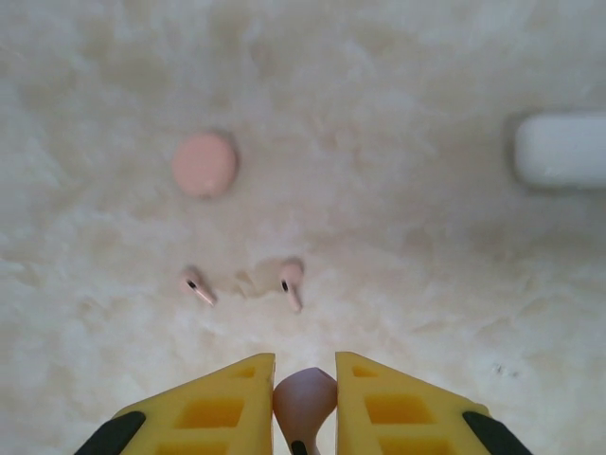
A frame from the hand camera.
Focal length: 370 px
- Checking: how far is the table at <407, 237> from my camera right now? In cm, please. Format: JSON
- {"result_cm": 25}
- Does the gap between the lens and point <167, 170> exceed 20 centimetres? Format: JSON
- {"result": true}
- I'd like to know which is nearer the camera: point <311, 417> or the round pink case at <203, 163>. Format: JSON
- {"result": "point <311, 417>"}
